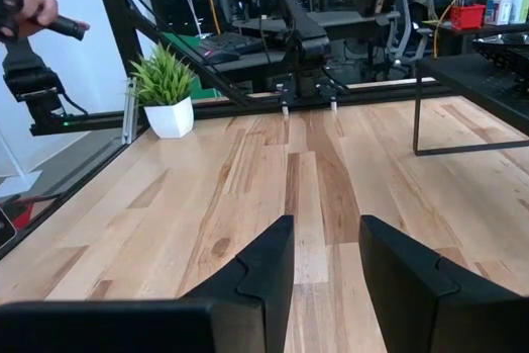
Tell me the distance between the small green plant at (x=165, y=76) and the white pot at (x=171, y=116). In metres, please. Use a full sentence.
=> The white pot at (x=171, y=116) lies at a distance from the small green plant at (x=165, y=76) of about 0.074 m.
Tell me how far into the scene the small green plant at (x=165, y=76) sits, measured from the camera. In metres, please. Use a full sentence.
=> The distance from the camera to the small green plant at (x=165, y=76) is 0.582 m.
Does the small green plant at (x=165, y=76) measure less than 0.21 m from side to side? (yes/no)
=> Yes.
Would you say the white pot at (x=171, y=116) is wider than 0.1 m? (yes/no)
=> No.
